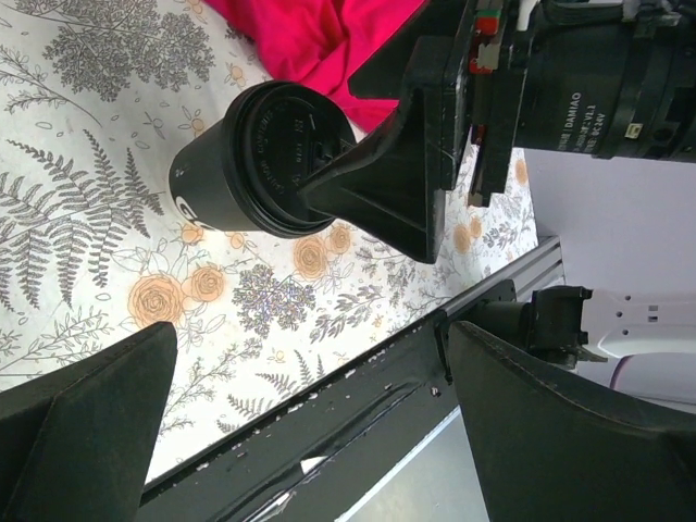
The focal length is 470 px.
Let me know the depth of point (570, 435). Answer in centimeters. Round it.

Looks like 8 centimetres.

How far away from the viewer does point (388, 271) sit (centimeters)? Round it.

50 centimetres.

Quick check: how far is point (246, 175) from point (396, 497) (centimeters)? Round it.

I'd say 39 centimetres.

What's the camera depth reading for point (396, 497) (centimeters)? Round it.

Depth: 49 centimetres.

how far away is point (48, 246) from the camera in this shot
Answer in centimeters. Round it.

Approximately 27 centimetres.

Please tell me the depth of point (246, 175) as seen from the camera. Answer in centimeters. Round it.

Roughly 24 centimetres from the viewpoint.

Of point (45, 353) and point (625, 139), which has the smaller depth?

Pretty sure it's point (625, 139).

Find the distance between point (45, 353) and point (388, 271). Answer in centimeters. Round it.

roughly 33 centimetres

